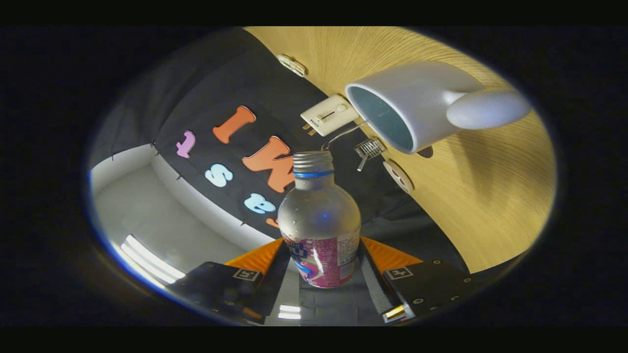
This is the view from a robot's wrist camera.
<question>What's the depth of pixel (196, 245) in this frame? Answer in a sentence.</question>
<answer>Measured from the camera, pixel (196, 245) is 138.6 cm away.</answer>
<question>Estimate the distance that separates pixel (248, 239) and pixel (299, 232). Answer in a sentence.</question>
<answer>Pixel (299, 232) lies at a distance from pixel (248, 239) of about 213.6 cm.</answer>
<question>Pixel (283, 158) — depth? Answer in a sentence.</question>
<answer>The z-distance from the camera to pixel (283, 158) is 98.5 cm.</answer>
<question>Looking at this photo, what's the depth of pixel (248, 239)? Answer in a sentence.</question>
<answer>The range from the camera to pixel (248, 239) is 185.3 cm.</answer>
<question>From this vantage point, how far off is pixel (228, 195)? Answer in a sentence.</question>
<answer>Pixel (228, 195) sits 116.8 cm from the camera.</answer>
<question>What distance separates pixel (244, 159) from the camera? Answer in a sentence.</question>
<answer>Measured from the camera, pixel (244, 159) is 95.8 cm away.</answer>
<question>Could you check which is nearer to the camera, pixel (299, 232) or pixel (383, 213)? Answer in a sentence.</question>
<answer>Looking at pixel (299, 232) and pixel (383, 213), the camera sits closer to pixel (299, 232).</answer>
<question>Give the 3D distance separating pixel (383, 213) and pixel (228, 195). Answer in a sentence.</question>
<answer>Measured in 3D, the distance from pixel (383, 213) to pixel (228, 195) is 142.8 cm.</answer>
